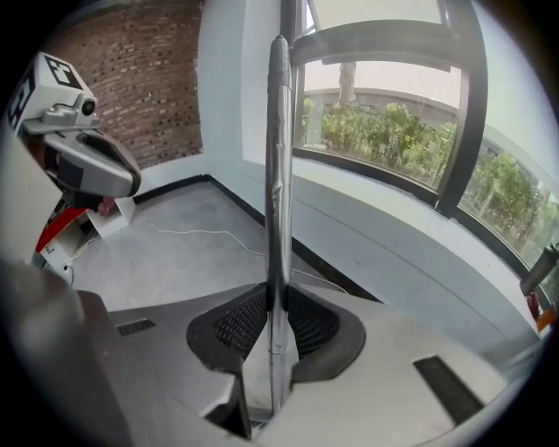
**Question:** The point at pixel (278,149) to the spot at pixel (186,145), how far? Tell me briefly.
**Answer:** My estimate is 179.3 centimeters.

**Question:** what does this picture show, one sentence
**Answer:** A fisheye view from a gripper holding a long silver rod upright in a room with a brick wall and big windows.

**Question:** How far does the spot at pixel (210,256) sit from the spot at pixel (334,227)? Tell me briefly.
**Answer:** Just about 59.0 centimeters.

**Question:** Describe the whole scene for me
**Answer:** A gripper with two dark textured pads is holding a long shiny silver rod upright in the middle of the view. Behind it is a room with a grey floor, white walls and a brick wall on the left. Large dark-framed windows on the right look out on green plants.

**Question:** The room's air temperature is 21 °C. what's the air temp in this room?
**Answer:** The room's air temperature is 21 °C.

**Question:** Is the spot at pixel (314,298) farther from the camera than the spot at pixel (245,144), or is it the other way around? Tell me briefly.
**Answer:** The spot at pixel (245,144), by depth.

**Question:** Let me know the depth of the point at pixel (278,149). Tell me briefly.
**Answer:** I'd estimate 8.6 centimeters.

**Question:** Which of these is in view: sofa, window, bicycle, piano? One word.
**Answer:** Window

